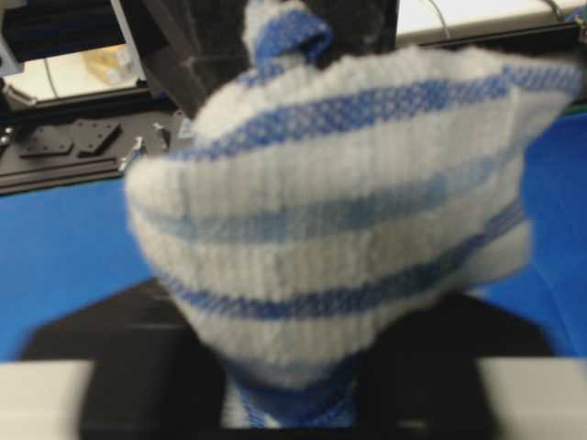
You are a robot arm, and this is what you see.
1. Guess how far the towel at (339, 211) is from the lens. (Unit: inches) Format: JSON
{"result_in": 3.4}
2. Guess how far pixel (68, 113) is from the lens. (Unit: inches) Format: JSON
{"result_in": 27.8}
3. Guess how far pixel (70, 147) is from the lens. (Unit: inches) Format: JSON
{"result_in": 25.6}
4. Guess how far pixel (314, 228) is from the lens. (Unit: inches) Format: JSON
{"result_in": 3.4}
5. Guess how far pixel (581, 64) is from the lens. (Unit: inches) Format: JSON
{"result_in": 26.4}
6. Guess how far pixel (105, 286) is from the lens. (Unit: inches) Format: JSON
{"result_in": 18.9}
